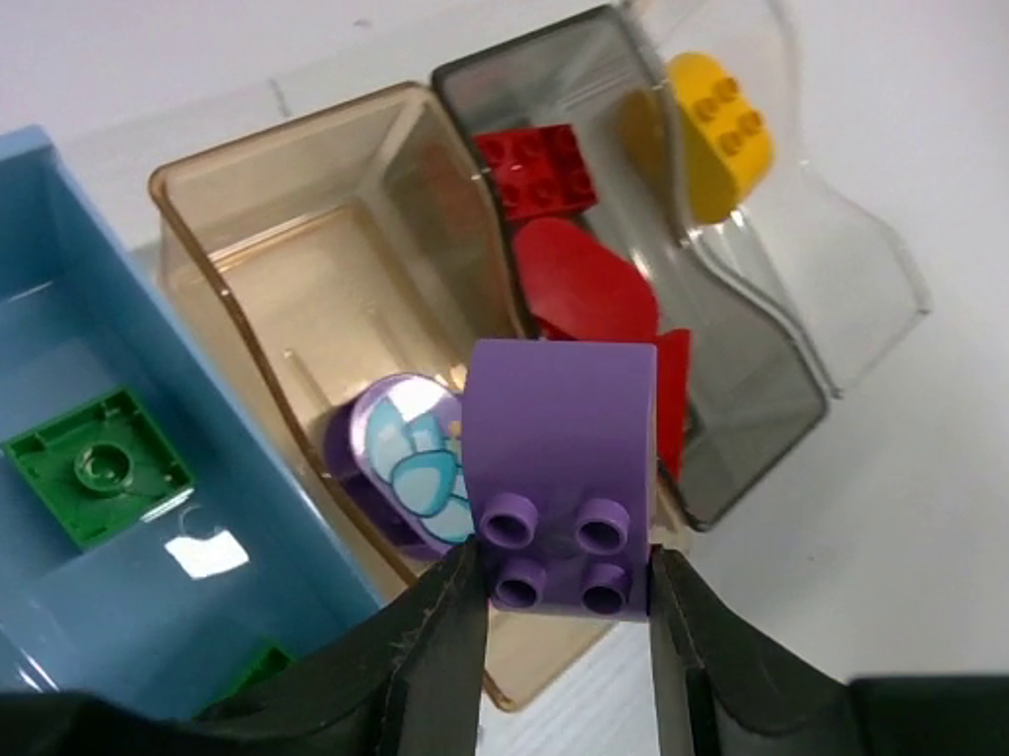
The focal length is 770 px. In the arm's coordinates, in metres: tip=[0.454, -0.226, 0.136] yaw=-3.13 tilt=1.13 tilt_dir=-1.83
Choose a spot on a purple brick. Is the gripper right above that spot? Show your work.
Purple brick: at (558, 417)
Where the gripper would land: (568, 563)
Error right in the picture ≈ -0.016 m
Error up in the picture ≈ 0.020 m
Picture right, in the arm's axes = (cos(yaw), sin(yaw)) = (cos(-3.13), sin(-3.13)) = (-1.000, -0.012)
Picture up, in the arm's axes = (-sin(yaw), cos(yaw)) = (0.012, -1.000)
Move = error right × picture right + error up × picture up = -0.016 × (-1.000, -0.012) + 0.020 × (0.012, -1.000) = (0.016, -0.020) m
New position = tip + move = (0.454, -0.226) + (0.016, -0.020) = (0.470, -0.246) m
Length of the move = √(0.016² + (-0.020)²) = 0.026 m
Lined up (within 0.02 m)? 0.026 ≥ 0.02, so no
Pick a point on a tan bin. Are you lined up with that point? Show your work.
Tan bin: at (304, 293)
Where the gripper would land: (568, 563)
Error right in the picture ≈ -0.036 m
Error up in the picture ≈ 0.093 m
Picture right, in the arm's axes = (cos(yaw), sin(yaw)) = (cos(-3.13), sin(-3.13)) = (-1.000, -0.012)
Picture up, in the arm's axes = (-sin(yaw), cos(yaw)) = (0.012, -1.000)
Move = error right × picture right + error up × picture up = -0.036 × (-1.000, -0.012) + 0.093 × (0.012, -1.000) = (0.037, -0.093) m
New position = tip + move = (0.454, -0.226) + (0.037, -0.093) = (0.491, -0.319) m
Length of the move = √(0.037² + (-0.093)²) = 0.100 m
Lined up (within 0.02 m)? 0.100 ≥ 0.02, so no
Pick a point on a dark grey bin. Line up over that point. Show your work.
Dark grey bin: at (752, 380)
Where the gripper would land: (568, 563)
Error right in the picture ≈ 0.128 m
Error up in the picture ≈ 0.080 m
Picture right, in the arm's axes = (cos(yaw), sin(yaw)) = (cos(-3.13), sin(-3.13)) = (-1.000, -0.012)
Picture up, in the arm's axes = (-sin(yaw), cos(yaw)) = (0.012, -1.000)
Move = error right × picture right + error up × picture up = 0.128 × (-1.000, -0.012) + 0.080 × (0.012, -1.000) = (-0.127, -0.082) m
New position = tip + move = (0.454, -0.226) + (-0.127, -0.082) = (0.327, -0.308) m
Length of the move = √((-0.127)² + (-0.082)²) = 0.151 m
Lined up before moving (within 0.02 m)? 0.151 ≥ 0.02, so no
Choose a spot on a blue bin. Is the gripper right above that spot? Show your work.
Blue bin: at (51, 293)
Where the gripper would land: (568, 563)
Error right in the picture ≈ -0.102 m
Error up in the picture ≈ 0.077 m
Picture right, in the arm's axes = (cos(yaw), sin(yaw)) = (cos(-3.13), sin(-3.13)) = (-1.000, -0.012)
Picture up, in the arm's axes = (-sin(yaw), cos(yaw)) = (0.012, -1.000)
Move = error right × picture right + error up × picture up = -0.102 × (-1.000, -0.012) + 0.077 × (0.012, -1.000) = (0.103, -0.076) m
New position = tip + move = (0.454, -0.226) + (0.103, -0.076) = (0.557, -0.302) m
Length of the move = √(0.103² + (-0.076)²) = 0.128 m
Lined up (within 0.02 m)? 0.128 ≥ 0.02, so no
